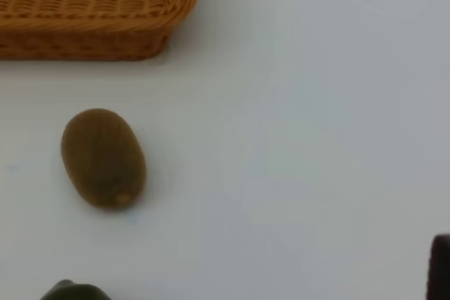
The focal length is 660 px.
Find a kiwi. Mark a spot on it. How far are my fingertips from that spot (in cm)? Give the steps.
Where the fingertips would meet: at (194, 269), depth ~ 12.0 cm
Kiwi: at (103, 158), depth ~ 42.1 cm
Ahead = object depth - fingertip depth = 42.1 - 12.0 = 30.1 cm
Right of the fingertips ~ -5.2 cm
Down from the fingertips ~ 0.4 cm
Total distance = sqrt(ahead**2 + right**2 + down**2) = sqrt(30.1**2 + (-5.2)**2 + 0.4**2) = 30.5 cm
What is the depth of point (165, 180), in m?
0.46
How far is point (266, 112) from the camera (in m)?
0.50
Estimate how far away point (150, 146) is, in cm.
48.4
